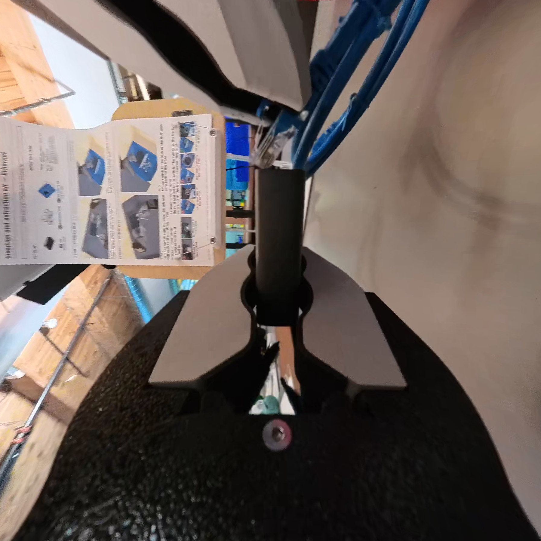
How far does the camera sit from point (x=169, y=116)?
0.456 meters

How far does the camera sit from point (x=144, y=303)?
4.963 meters

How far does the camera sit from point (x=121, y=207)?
0.489 meters

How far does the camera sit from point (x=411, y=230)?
0.167 meters

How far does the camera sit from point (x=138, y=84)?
3.515 meters

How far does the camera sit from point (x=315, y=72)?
0.076 meters

